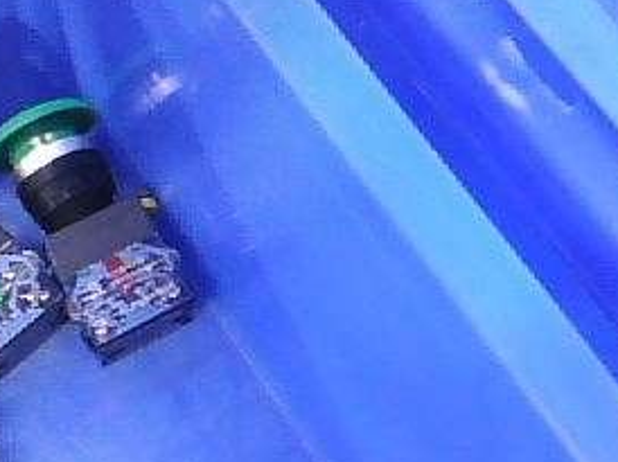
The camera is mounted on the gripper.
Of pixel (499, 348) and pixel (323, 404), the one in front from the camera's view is pixel (499, 348).
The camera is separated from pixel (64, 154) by thirty-four centimetres.
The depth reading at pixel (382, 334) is twenty-five centimetres.
